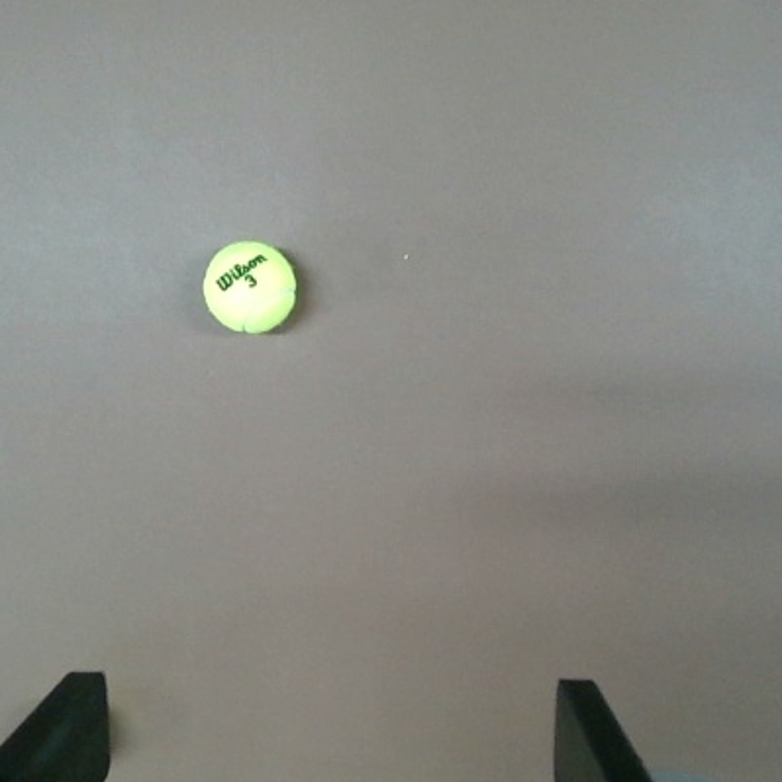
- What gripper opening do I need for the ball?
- 6.6 centimeters
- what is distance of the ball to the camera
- Close to 55.0 centimeters.
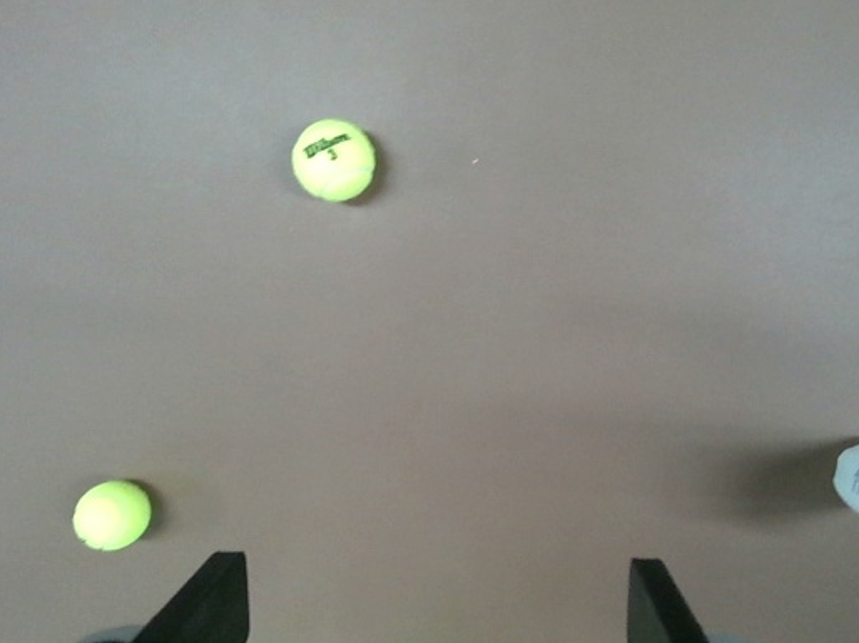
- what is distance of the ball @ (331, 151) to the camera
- Close to 53.5 centimeters.
